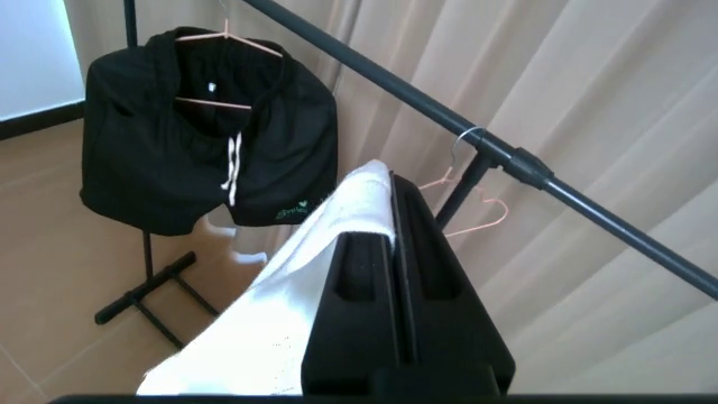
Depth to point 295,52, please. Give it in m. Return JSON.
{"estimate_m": 0.991}

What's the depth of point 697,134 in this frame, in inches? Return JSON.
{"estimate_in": 24.9}

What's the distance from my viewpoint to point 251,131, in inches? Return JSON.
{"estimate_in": 28.2}

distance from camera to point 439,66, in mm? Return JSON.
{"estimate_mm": 836}

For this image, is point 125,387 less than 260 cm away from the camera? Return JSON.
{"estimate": true}

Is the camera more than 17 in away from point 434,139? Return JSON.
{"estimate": true}

